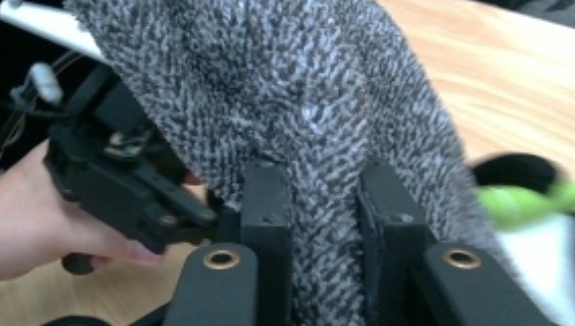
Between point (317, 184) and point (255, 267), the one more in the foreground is point (255, 267).
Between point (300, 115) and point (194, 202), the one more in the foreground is point (300, 115).
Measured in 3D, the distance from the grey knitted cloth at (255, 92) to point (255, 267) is 40 millimeters.
